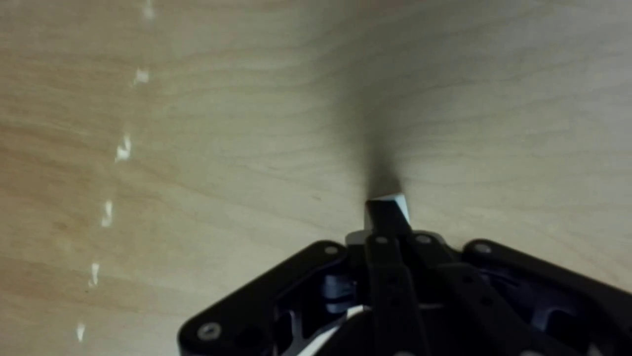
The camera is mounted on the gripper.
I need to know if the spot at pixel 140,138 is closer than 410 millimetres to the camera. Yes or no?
Yes.

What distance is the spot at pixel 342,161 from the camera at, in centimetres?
17.3 centimetres.

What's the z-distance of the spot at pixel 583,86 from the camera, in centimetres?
16.3 centimetres.

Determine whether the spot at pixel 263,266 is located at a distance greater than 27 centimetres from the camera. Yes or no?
No.

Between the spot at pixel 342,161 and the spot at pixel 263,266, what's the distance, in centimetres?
6.8 centimetres.

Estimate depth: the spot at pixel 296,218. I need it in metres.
0.180 metres.

